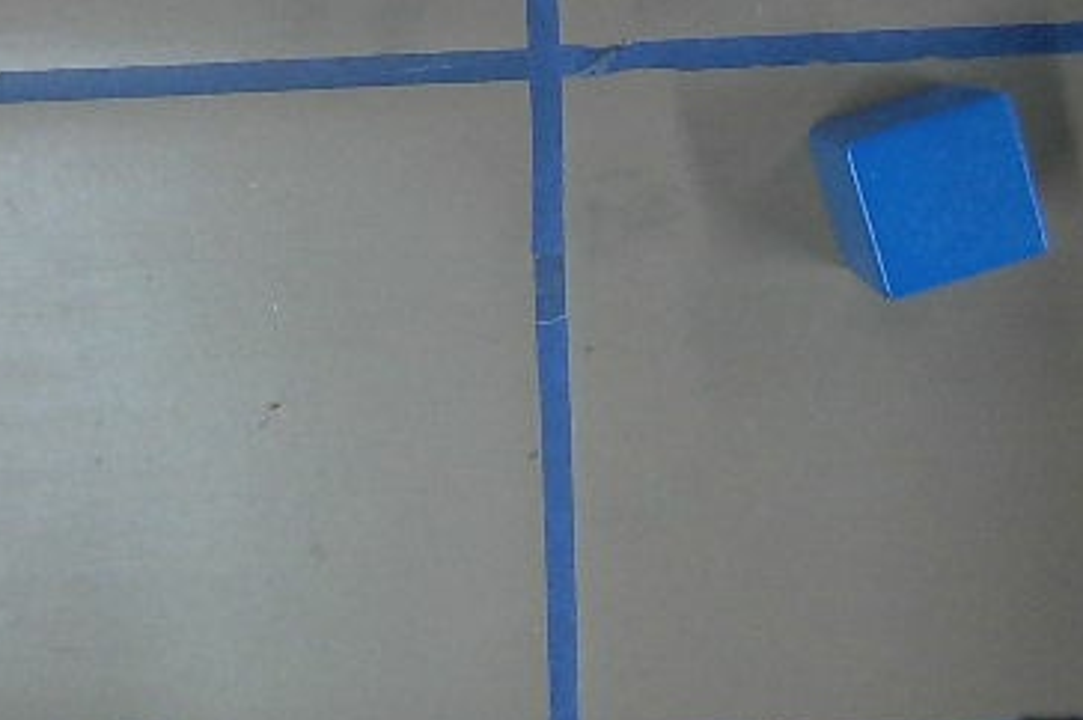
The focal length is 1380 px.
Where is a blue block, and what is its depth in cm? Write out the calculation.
Location: (929, 185)
Edges: (834, 218), (1028, 161)
Span in pixels = √((1028 − 834)² + (218 − 161)²) = 202 px
Real span ≈ 5.8 cm
Depth = focal length × real span ÷ span in pixels = 1380 × 5.8 ÷ 202 = 39.6 cm
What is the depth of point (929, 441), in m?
0.463
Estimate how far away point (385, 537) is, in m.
0.470
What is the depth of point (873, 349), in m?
0.457
